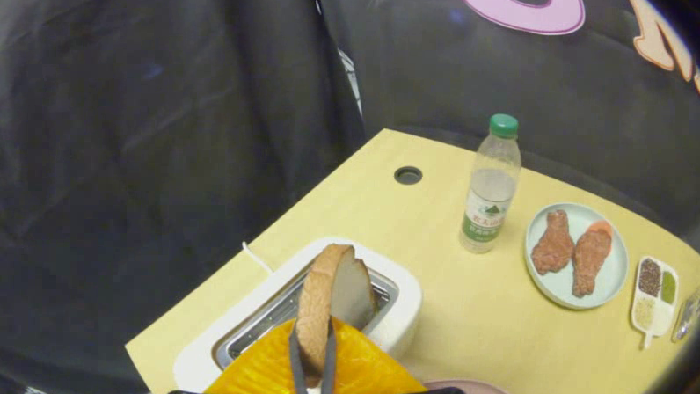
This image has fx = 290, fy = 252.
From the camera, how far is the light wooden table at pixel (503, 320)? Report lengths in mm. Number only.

312

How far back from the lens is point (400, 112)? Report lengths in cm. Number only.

71.2

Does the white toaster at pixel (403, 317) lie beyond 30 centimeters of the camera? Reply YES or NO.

NO

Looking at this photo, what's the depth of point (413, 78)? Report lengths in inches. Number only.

24.5

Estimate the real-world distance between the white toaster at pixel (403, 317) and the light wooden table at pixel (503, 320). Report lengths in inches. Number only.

8.9

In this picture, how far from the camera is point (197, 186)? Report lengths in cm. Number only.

58.3

